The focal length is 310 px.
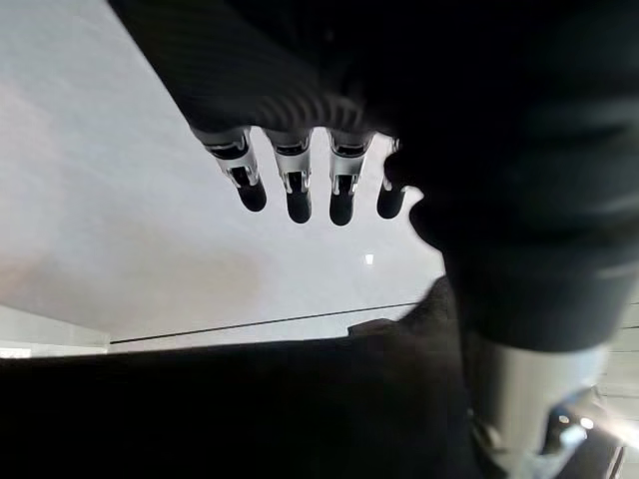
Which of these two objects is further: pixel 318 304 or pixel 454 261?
pixel 318 304

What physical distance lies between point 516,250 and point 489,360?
0.028 meters

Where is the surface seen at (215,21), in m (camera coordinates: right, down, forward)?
(-0.022, -0.046, 0.060)

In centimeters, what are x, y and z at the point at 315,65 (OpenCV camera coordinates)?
(-0.2, -4.2, 6.8)

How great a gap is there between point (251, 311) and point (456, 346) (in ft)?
2.519

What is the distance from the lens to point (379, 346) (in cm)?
10.2

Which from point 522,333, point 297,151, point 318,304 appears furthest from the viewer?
point 318,304

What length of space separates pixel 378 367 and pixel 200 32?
9.3cm

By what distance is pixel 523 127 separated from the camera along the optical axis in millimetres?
49

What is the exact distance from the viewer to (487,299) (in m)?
0.066

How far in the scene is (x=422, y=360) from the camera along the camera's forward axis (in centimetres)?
9.7

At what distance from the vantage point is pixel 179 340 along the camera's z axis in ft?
2.416

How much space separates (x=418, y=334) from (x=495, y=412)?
0.134 ft

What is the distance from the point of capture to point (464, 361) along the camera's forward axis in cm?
7.8

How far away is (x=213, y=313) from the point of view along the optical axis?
0.783 meters

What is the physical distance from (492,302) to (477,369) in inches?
0.76

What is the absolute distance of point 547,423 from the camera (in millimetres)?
72

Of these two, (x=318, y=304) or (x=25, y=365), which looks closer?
(x=25, y=365)

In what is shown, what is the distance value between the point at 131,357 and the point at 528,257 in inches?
4.33

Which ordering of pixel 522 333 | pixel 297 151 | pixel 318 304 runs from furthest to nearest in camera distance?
pixel 318 304 > pixel 297 151 > pixel 522 333

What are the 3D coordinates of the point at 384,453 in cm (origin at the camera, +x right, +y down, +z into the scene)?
(1.5, 5.0, 7.9)

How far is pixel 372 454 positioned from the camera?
7.8 cm

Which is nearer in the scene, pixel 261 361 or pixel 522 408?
pixel 522 408
